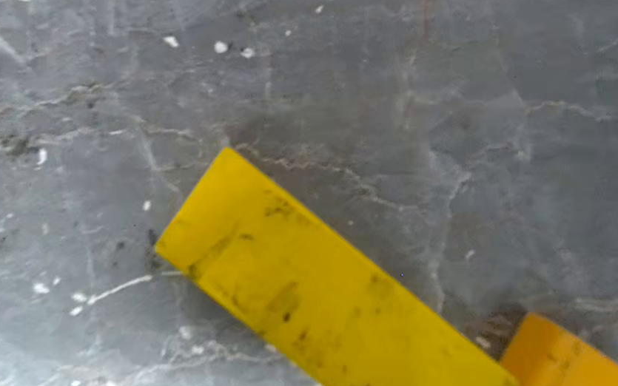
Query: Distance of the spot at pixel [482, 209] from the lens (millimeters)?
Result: about 147mm
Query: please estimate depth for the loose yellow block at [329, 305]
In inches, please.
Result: about 5.0in
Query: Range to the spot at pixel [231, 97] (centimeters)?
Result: about 13.4cm
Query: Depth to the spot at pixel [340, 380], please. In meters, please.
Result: about 0.128m
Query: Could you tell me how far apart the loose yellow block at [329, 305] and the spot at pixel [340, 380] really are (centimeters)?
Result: about 1.7cm
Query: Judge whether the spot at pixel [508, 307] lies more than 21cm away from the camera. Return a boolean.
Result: false
